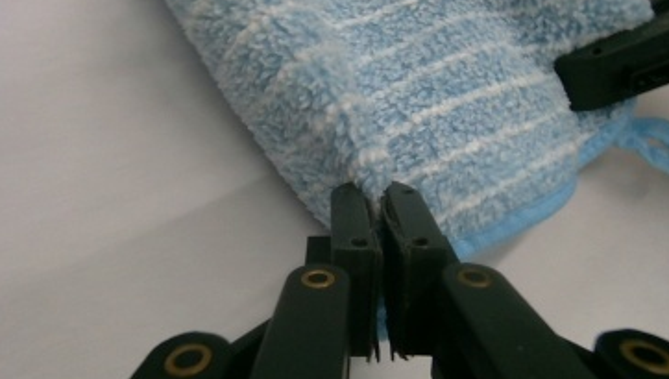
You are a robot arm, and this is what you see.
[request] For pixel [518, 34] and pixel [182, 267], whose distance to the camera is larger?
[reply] Of pixel [518, 34] and pixel [182, 267], the one farther from the camera is pixel [518, 34].
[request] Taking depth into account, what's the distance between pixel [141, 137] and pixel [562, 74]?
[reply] Going straight from pixel [141, 137] to pixel [562, 74] covers 17.5 cm.
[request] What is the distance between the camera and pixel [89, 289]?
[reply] In camera coordinates, pixel [89, 289] has a depth of 12.0 cm.
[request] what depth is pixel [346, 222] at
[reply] From the viewpoint of this photo, pixel [346, 222] is 8.6 cm away.
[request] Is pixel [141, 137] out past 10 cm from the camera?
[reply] yes
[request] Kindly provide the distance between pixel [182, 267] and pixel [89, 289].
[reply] From pixel [182, 267] to pixel [89, 289] it is 2.7 cm.
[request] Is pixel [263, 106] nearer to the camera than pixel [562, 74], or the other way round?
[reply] When pixel [562, 74] and pixel [263, 106] are compared by distance to the camera, the closer is pixel [263, 106].
